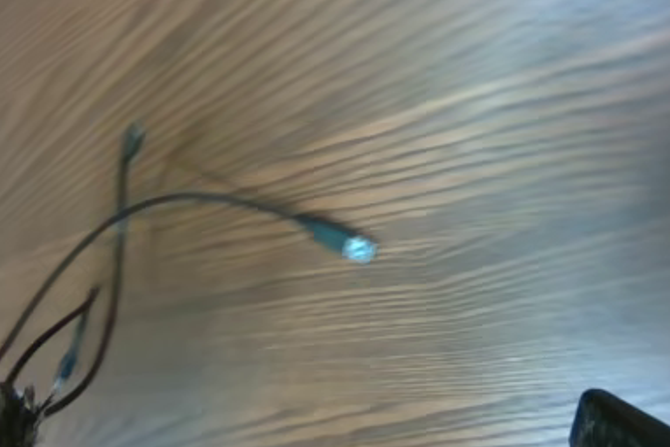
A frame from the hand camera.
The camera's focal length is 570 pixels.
quick check: the small plug at pixel 332,234 left or right of the tool tip
Answer in JSON.
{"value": "right"}
Going 30cm along the direction the fingers point: short of the small plug at pixel 332,234 still? Answer in JSON.
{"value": false}
